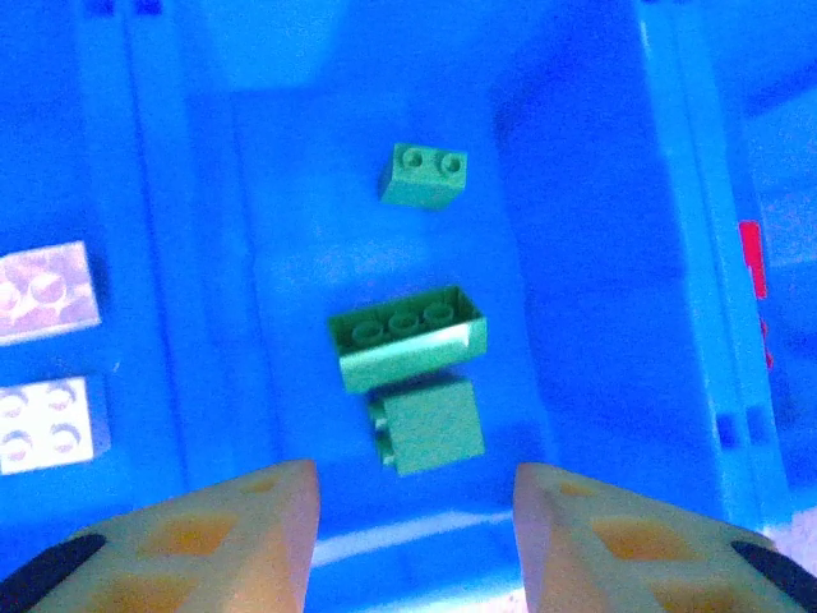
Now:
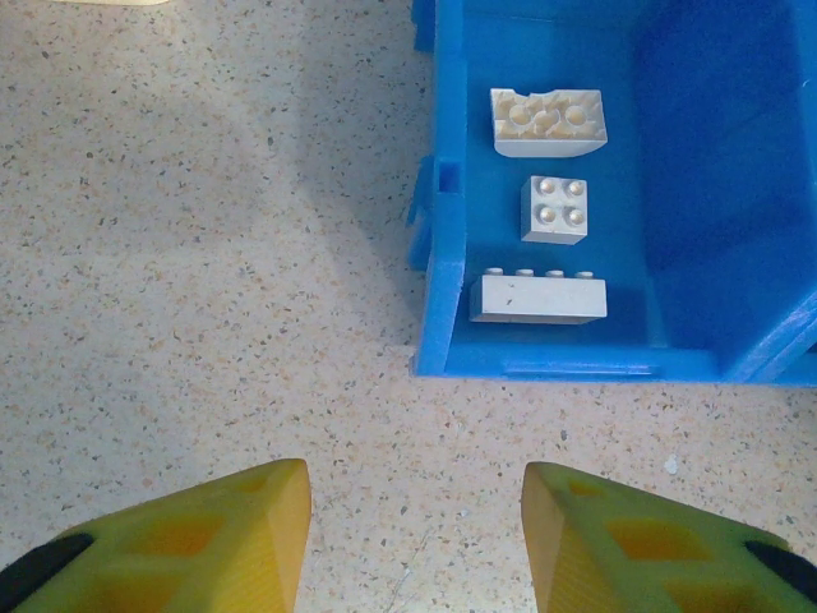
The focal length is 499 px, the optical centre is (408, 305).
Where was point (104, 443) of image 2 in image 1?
out of view
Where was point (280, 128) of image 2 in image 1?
out of view
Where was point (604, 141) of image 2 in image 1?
[98, 321]
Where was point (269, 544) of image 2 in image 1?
on the gripper
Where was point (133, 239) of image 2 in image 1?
out of view
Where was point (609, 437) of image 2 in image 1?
out of view
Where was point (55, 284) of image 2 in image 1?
out of view
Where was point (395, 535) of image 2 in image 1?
out of view
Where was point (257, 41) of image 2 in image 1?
out of view
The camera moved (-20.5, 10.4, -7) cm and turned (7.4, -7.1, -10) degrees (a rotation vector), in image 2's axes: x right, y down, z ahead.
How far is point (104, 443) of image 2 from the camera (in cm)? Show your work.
Match in image 1: out of view, so can't triangulate
Estimated depth ≈ 25.0 cm
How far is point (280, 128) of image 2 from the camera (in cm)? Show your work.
Match in image 1: out of view, so can't triangulate
Estimated depth ≈ 28.7 cm
